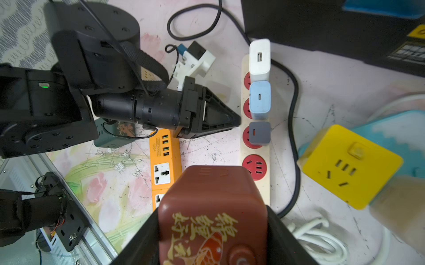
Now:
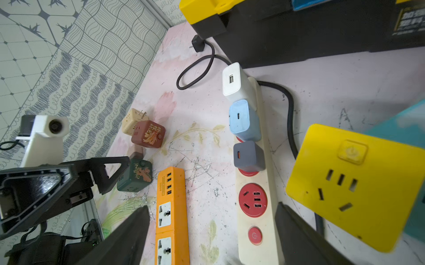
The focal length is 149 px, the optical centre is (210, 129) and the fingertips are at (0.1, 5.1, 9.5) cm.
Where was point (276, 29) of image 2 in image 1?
[309, 16]
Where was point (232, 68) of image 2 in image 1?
[262, 45]
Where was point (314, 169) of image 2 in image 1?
[328, 158]
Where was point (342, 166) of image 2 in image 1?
[349, 159]
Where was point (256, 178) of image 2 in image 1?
[259, 150]
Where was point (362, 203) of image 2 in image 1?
[355, 183]
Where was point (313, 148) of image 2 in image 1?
[331, 143]
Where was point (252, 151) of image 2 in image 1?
[267, 132]
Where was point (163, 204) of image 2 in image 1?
[160, 164]
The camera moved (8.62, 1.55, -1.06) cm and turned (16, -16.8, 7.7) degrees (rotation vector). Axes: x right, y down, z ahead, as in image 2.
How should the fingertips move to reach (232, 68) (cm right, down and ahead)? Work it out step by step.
In image 1: (262, 45)
Lens distortion: small
Without the rotation = (262, 45) rotated by (-16, 16.8, -7.7) degrees = (298, 77)
Disparity in x = 298 - 232 = 66 px
Pixels from centre = 298 - 210 = 88 px
Depth = (focal length * move right - pixels from centre * move ahead) / disparity = (149 * 8.62 - 88 * (-1.06)) / 66 = (1284.38 - (-93.28)) / 66 = 1377.66 / 66 = 20.9 cm
Right of the camera ~ 3.2 cm
Down from the camera ~ -8.0 cm
Offset = (right, down, depth) - fingertips = (3.2, -8.0, 20.9) - (0.1, 5.1, 9.5) = (3.1, -13.1, 11.4) cm
Between the fingers? no
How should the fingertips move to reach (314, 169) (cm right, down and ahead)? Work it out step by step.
In image 1: (328, 158)
Lens distortion: small
Without the rotation = (328, 158) rotated by (-16, 16.8, -7.7) degrees = (455, 198)
Disparity in x = 455 - 314 = 141 px
Pixels from centre = 455 - 210 = 245 px
Depth = (focal length * move right - pixels from centre * move ahead) / disparity = (149 * 8.62 - 245 * (-1.06)) / 141 = (1284.38 - (-259.7)) / 141 = 1544.08 / 141 = 11.0 cm
Right of the camera ~ 7.8 cm
Down from the camera ~ 2.8 cm
Offset = (right, down, depth) - fingertips = (7.8, 2.8, 11.0) - (0.1, 5.1, 9.5) = (7.7, -2.3, 1.5) cm
Between the fingers? no
